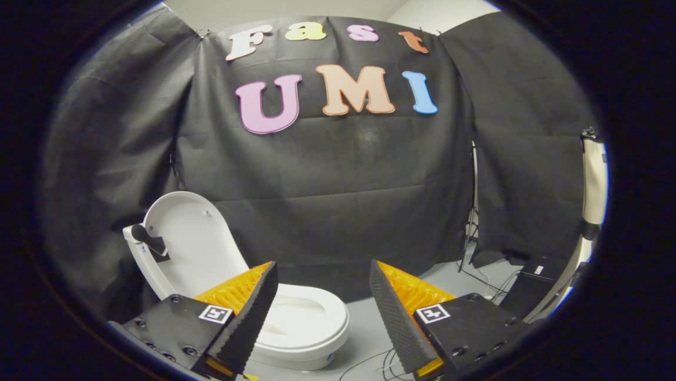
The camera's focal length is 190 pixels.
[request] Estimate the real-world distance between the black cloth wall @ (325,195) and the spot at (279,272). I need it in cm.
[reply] approx. 46.7 cm
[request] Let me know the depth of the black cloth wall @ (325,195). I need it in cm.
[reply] approx. 77.8 cm
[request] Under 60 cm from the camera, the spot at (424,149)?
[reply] no
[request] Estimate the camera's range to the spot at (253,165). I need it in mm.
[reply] approx. 741 mm
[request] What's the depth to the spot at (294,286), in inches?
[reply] approx. 19.9 in
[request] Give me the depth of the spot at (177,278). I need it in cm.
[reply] approx. 34.3 cm
